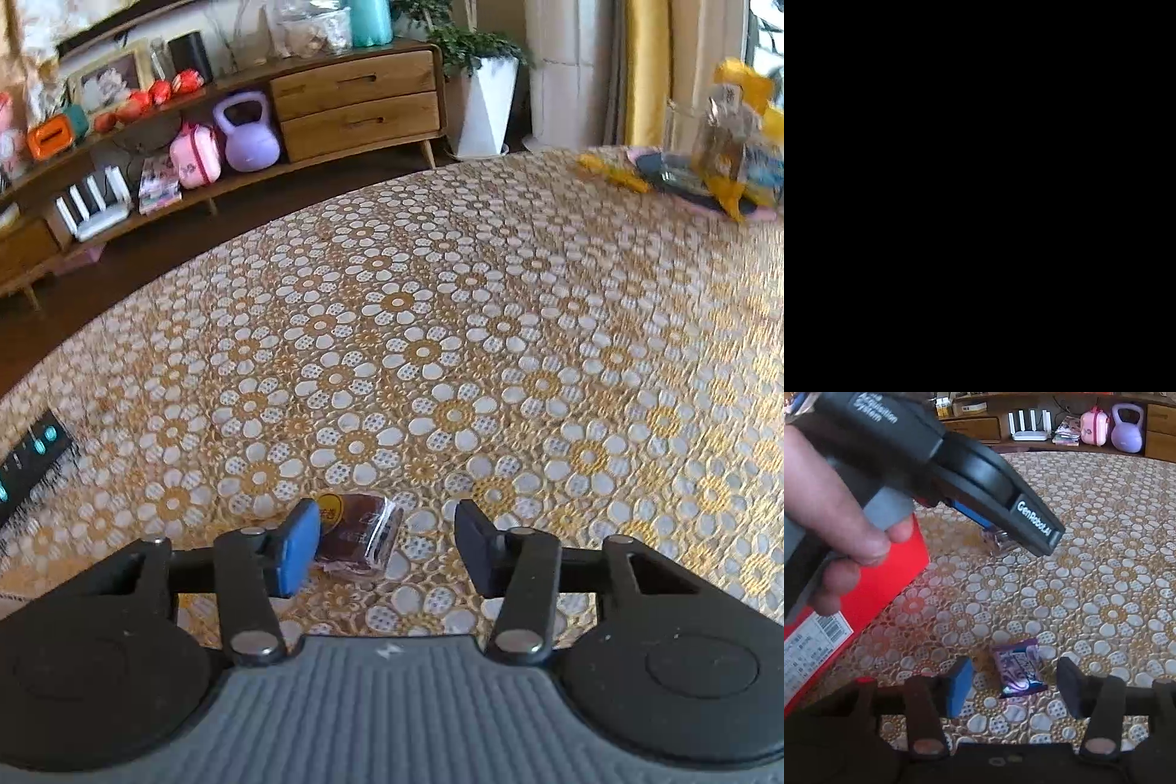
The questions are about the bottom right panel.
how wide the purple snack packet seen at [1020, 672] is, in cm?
2.5 centimetres wide.

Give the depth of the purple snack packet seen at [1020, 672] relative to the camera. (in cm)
It's 16.1 centimetres away.

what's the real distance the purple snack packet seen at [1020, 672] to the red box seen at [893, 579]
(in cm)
The distance is about 13.5 centimetres.

